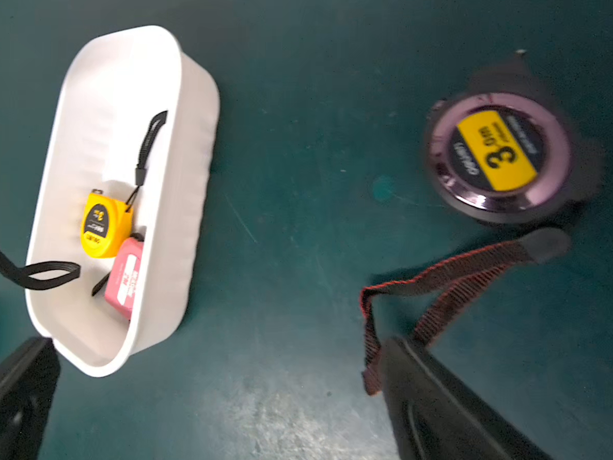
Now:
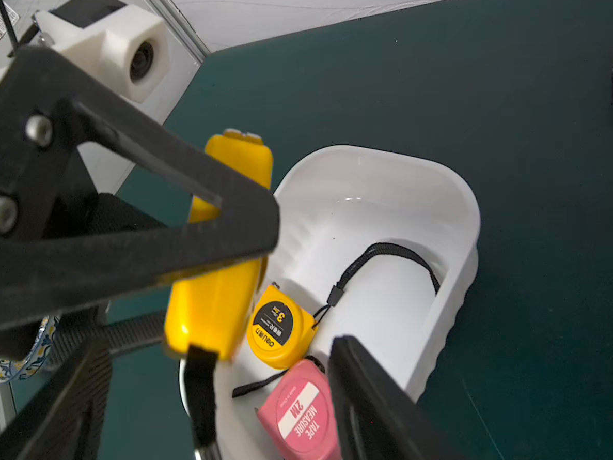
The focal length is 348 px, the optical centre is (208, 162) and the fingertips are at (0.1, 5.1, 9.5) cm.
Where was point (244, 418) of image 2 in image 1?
[101, 306]
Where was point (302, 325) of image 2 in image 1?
[117, 213]
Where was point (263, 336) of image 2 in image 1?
[92, 238]
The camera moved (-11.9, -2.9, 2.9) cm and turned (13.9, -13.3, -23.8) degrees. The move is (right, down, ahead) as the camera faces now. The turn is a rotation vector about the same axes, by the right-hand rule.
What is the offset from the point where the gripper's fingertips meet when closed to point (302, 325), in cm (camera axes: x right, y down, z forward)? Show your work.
In image 1: (117, 213)
Lens distortion: small
Corrected for the turn = (117, 213) rotated by (-13.9, 13.3, 23.8) degrees = (165, 272)
Disparity in x = 165 - 302 = -137 px
Pixels from centre = 165 - 208 = -43 px
Depth = (focal length * move right - pixels from centre * move ahead) / disparity = (348 * (-11.9) - (-43) * 2.9) / (-137) = (-4141.2 - (-124.7)) / (-137) = -4016.5 / (-137) = 29.3 cm
Right of the camera: about 7.9 cm
Down from the camera: about 12.8 cm
From the fingertips = (right, down, depth) - fingertips = (7.9, 12.8, 29.3) - (0.1, 5.1, 9.5) = (7.8, 7.7, 19.8) cm
Between the fingers? no
